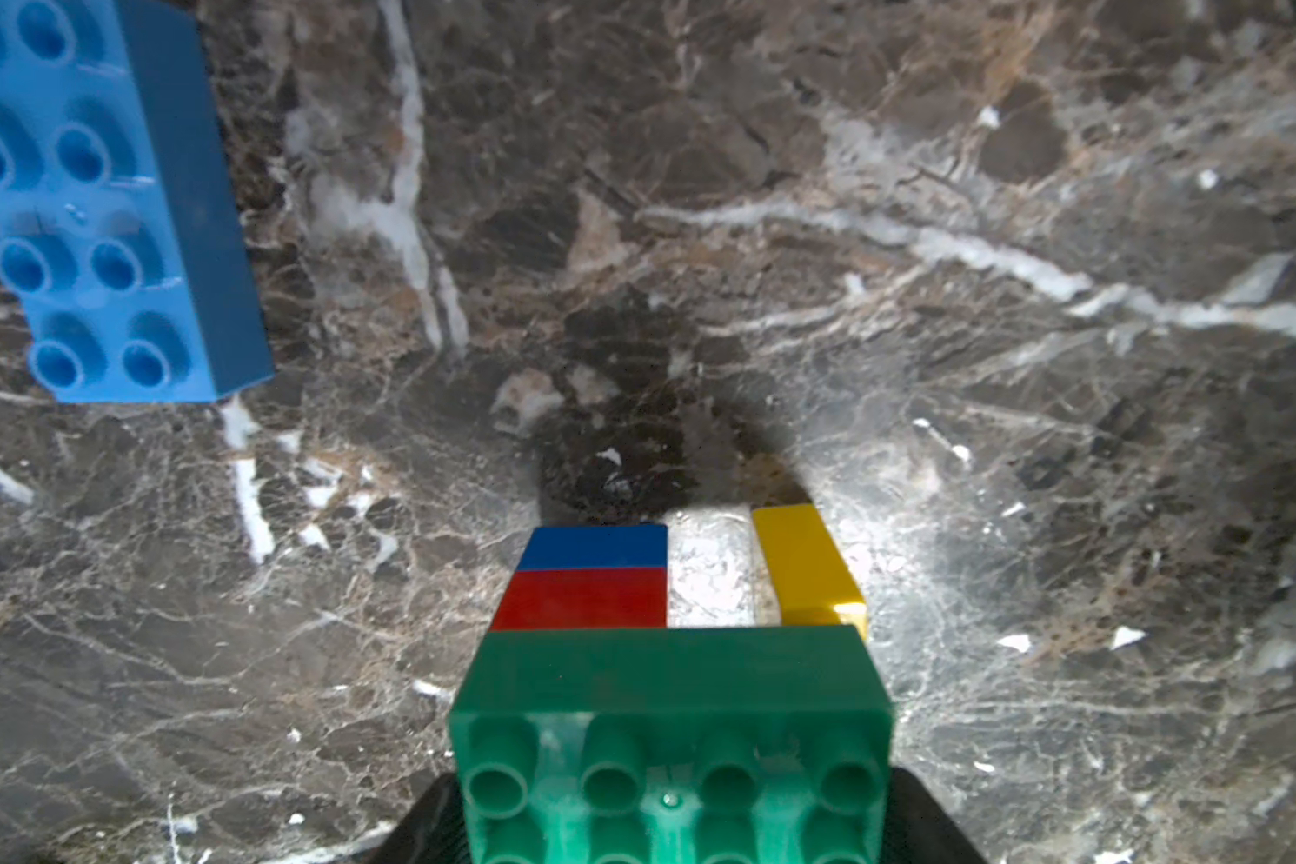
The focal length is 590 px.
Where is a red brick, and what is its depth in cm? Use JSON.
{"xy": [581, 598], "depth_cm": 10.9}
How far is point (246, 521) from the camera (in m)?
0.143
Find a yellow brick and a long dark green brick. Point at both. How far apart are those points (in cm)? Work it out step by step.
Yellow brick: at (800, 554), depth ≈ 12.1 cm
Long dark green brick: at (671, 681), depth ≈ 8.6 cm
Gap in the image plane ≈ 3.0 cm
Depth gap = 12.1 - 8.6 = 3.5 cm
Distance = sqrt(gap in the image plane^2 + depth gap^2) = sqrt(3.0^2 + 3.5^2) = 4.6 cm
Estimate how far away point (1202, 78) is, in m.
0.110
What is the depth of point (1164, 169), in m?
0.115
